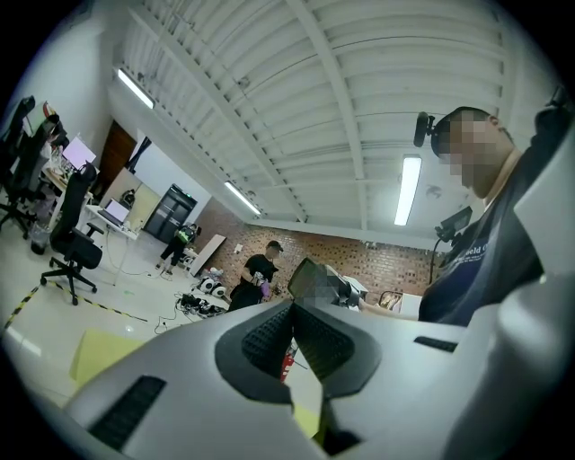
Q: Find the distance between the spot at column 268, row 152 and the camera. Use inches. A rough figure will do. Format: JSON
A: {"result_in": 87}
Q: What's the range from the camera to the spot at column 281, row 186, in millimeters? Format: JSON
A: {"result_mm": 2543}
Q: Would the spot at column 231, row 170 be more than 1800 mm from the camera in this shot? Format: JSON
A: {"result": true}
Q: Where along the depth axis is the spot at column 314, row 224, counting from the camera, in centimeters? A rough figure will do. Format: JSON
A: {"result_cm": 345}
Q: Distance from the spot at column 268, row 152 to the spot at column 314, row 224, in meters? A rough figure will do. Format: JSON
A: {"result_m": 2.02}
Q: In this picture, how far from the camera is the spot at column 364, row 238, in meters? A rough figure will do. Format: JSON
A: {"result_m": 2.63}
